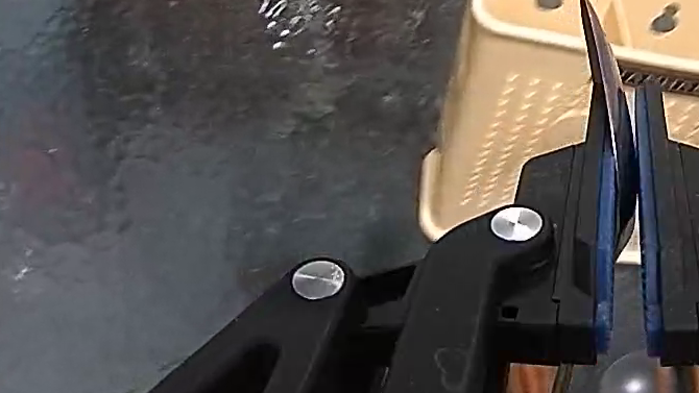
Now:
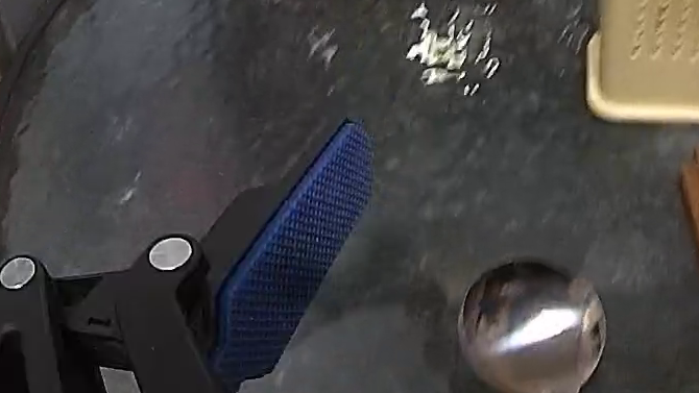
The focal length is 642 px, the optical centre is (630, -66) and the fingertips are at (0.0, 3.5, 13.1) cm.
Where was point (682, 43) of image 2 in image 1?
[507, 198]
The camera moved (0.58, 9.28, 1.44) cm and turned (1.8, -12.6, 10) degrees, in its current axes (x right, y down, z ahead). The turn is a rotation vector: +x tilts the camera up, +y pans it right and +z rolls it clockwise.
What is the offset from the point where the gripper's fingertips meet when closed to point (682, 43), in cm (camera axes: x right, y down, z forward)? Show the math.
Same point in image 1: (507, 198)
Lens distortion: too large to triangulate
Depth: about 27.0 cm
Right of the camera = (x - centre x) * depth / focal length = (682 - 630) * 27.0 / 642 = 2.2 cm
Down from the camera = (y - centre y) * depth / focal length = (43 - (-66)) * 27.0 / 642 = 4.6 cm
From the fingertips = (right, down, depth) - fingertips = (2.2, 4.6, 27.0) - (0.0, 3.5, 13.1) = (2.2, 1.1, 13.9) cm
Between the fingers? no
